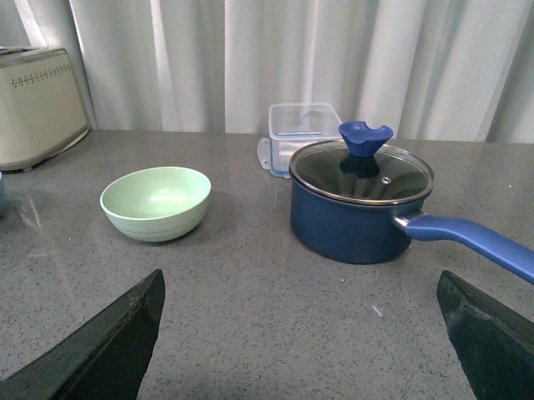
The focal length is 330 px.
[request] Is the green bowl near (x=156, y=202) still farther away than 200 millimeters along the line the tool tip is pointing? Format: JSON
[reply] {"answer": true}
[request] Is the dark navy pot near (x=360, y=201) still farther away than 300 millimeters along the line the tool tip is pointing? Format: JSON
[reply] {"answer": false}
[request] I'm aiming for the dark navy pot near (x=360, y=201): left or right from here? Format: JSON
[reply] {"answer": "right"}
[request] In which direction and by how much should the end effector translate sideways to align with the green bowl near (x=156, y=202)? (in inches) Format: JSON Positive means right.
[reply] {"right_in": -6.6}
